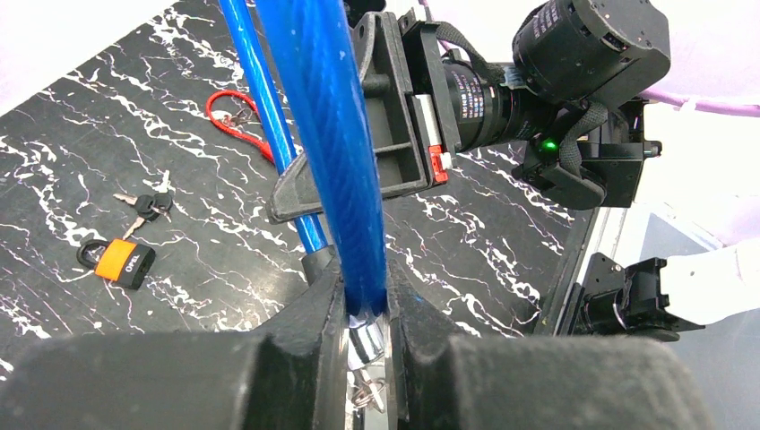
Q1. What does the orange-and-black padlock measure lengthwise?
A1. 79mm

Q2. To pick up the orange-and-black padlock, how wide is it across?
A2. 42mm

